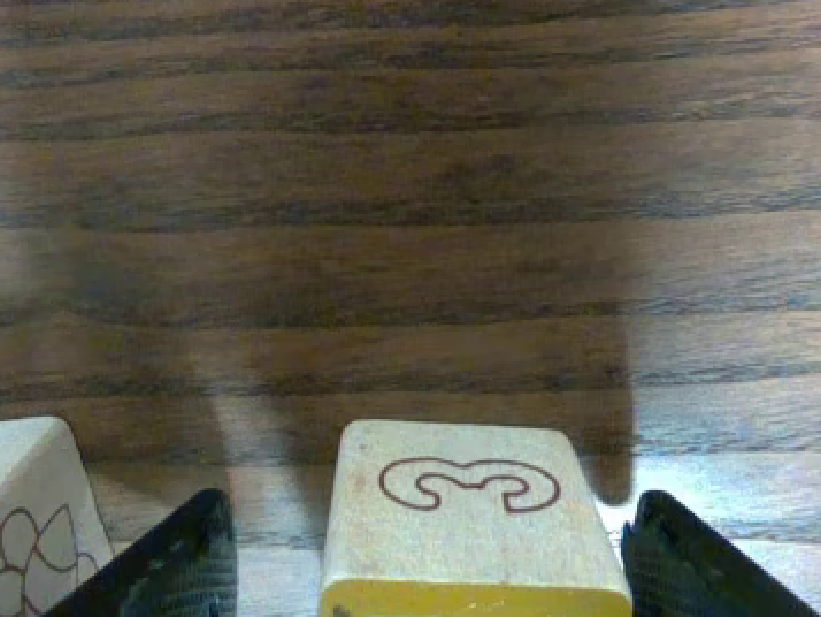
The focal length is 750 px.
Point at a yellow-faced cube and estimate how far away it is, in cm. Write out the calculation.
Position in the image: (472, 572)
Edges: (325, 552), (612, 552)
Apparent size = 612 - 325 = 287 px
Real size ~ 2.8 cm
Depth = focal length * real size / apparent size = 750 * 2.8 / 287 = 7.3 cm
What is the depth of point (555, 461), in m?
0.09
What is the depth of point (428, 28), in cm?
8.3
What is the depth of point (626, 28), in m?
0.08
